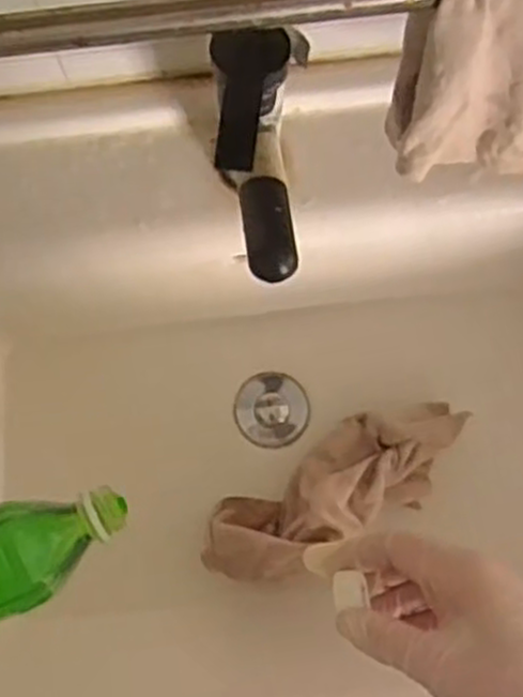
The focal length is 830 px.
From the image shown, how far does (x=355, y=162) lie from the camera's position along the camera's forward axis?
60.6cm

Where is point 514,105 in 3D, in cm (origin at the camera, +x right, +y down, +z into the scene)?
(13.0, -12.4, 42.6)

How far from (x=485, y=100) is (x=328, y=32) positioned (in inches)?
8.23

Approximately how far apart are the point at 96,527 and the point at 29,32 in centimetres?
26.1

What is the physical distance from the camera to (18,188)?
0.612m

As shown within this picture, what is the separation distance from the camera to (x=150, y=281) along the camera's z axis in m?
0.637

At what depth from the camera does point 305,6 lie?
0.357 meters

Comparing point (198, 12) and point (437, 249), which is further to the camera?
point (437, 249)

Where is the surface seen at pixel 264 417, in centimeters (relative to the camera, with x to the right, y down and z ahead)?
(0.3, 5.9, 72.1)

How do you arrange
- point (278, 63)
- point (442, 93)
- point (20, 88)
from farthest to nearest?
1. point (20, 88)
2. point (278, 63)
3. point (442, 93)

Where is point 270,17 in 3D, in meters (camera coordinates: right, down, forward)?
(0.004, -0.144, 0.357)

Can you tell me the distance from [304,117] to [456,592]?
1.178 feet

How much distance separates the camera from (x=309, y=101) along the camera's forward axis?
2.039ft

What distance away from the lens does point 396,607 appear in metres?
0.450

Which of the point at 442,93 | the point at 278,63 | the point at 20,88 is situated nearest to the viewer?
the point at 442,93

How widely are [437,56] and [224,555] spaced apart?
39.4cm

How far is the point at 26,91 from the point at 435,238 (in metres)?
0.324

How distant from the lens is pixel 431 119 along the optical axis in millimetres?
425

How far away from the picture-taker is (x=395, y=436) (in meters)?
0.670

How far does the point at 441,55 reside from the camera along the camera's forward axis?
1.249 ft

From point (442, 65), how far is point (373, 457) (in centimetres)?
34.6

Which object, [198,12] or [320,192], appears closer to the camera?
[198,12]

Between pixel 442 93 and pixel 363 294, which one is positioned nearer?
pixel 442 93
